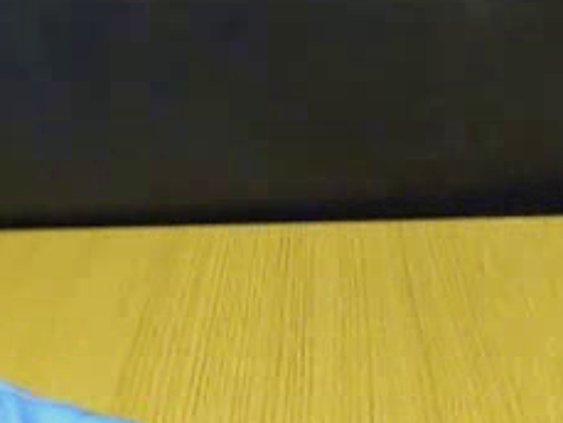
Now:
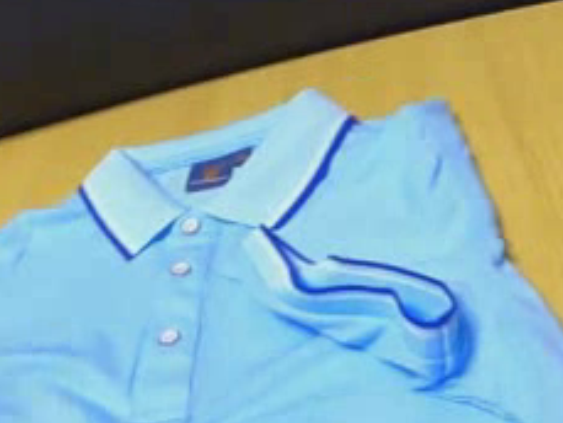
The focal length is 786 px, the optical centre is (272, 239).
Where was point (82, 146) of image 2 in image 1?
out of view
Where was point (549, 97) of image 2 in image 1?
[153, 390]
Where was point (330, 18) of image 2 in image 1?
out of view
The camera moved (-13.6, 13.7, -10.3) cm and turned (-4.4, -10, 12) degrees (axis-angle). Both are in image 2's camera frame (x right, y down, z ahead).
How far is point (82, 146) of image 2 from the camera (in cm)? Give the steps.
Match in image 1: out of view, so can't triangulate
Depth by eye ≈ 54.5 cm
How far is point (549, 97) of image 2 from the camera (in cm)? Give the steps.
Match in image 1: (153, 390)
Lens distortion: too large to triangulate
Depth by eye ≈ 41.4 cm
